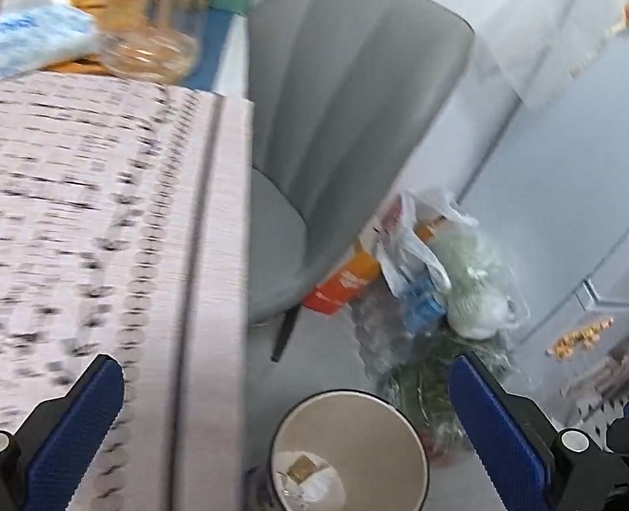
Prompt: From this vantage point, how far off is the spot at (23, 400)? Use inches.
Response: 6.2 in or so.

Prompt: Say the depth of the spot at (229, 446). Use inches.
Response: Its depth is about 7.4 in.

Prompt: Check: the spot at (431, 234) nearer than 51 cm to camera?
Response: no

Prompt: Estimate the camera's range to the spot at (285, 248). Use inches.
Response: Maybe 28.3 in.

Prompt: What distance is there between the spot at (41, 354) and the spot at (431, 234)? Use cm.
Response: Best guess: 94.5 cm.

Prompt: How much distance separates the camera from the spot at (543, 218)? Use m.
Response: Approximately 0.867 m.

